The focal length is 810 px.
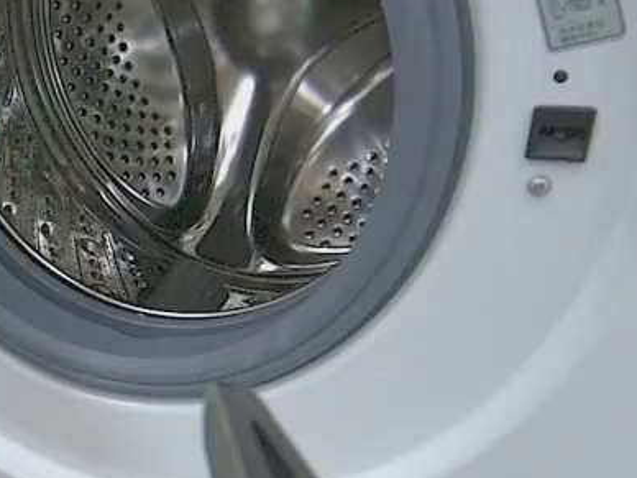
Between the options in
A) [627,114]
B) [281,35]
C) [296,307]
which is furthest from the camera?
[281,35]

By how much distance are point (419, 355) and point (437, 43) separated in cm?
14.4

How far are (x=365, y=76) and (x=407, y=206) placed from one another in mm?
362

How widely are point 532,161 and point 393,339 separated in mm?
101

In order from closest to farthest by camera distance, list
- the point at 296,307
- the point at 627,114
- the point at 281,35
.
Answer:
the point at 627,114 → the point at 296,307 → the point at 281,35

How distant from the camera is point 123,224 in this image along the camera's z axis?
82.7 centimetres

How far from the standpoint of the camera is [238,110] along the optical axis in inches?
31.13

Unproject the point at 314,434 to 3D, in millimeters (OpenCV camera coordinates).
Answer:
(0, 105, 453)

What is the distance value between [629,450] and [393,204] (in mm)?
148

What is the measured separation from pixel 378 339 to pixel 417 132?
104mm

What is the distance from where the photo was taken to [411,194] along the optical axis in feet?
1.305

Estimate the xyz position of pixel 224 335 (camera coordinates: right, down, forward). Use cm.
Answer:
(-5.0, 5.3, 46.3)

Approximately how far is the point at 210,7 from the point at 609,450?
1.710 feet

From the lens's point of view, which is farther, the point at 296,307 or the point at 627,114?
the point at 296,307

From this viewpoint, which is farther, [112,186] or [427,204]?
[112,186]

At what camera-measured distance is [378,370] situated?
1.426 ft

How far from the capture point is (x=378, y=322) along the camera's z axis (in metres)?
0.427

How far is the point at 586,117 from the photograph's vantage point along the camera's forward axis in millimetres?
375

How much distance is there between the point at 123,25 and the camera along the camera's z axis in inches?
30.97

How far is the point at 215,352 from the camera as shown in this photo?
0.452m

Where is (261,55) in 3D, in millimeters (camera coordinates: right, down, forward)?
(-52, -163, 772)

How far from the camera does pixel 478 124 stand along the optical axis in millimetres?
388
